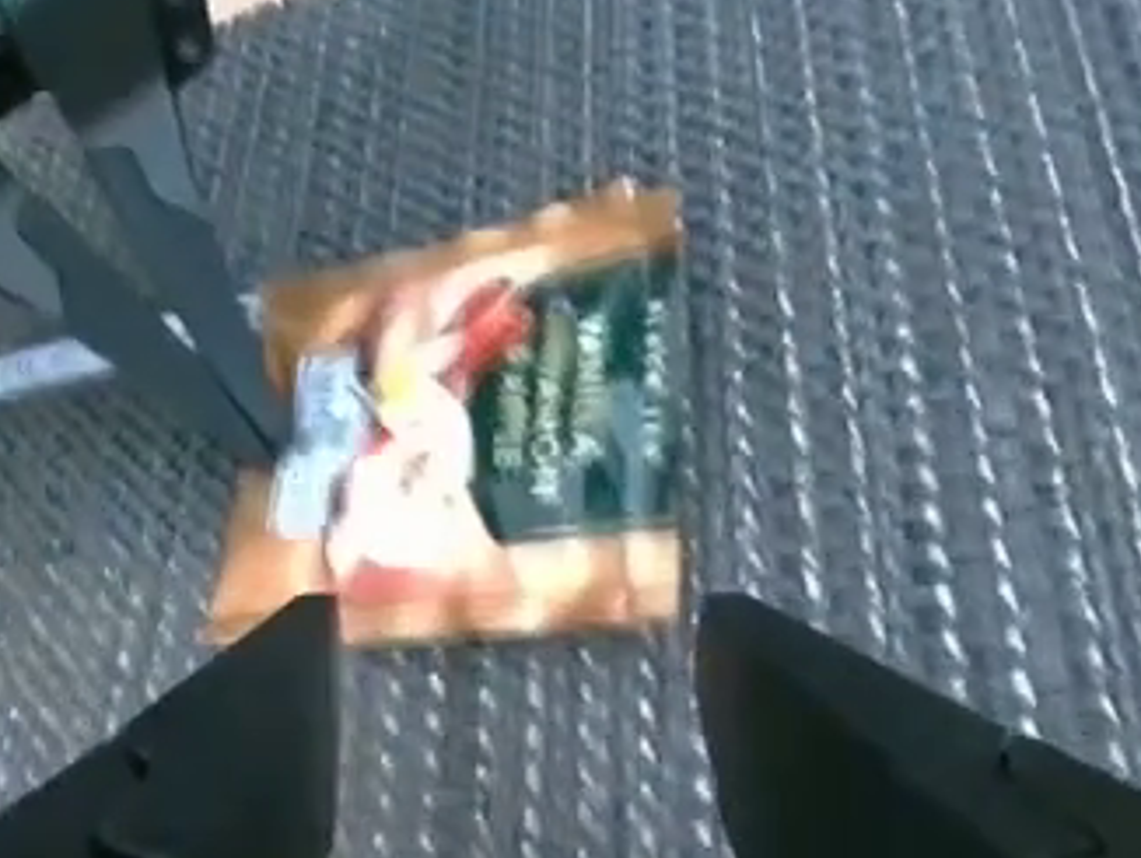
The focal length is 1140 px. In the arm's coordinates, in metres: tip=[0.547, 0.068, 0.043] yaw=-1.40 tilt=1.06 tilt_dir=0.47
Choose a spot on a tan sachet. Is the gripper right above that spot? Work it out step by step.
Tan sachet: at (467, 506)
Spot straight below the gripper: (680, 769)
Gap right in the image ≈ -0.028 m
Gap up in the image ≈ 0.045 m
Image right, in the arm's axes = (cos(yaw), sin(yaw)) = (cos(-1.40), sin(-1.40)) = (0.170, -0.985)
Image up, in the arm's axes = (-sin(yaw), cos(yaw)) = (0.985, 0.170)
Move = gap right × image right + gap up × image up = -0.028 × (0.170, -0.985) + 0.045 × (0.985, 0.170) = (0.040, 0.035) m
New position = tip + move = (0.547, 0.068) + (0.040, 0.035) = (0.587, 0.103) m
Length of the move = √(0.040² + 0.035²) = 0.053 m
Lined up (within 0.02 m)? 0.053 ≥ 0.02, so no
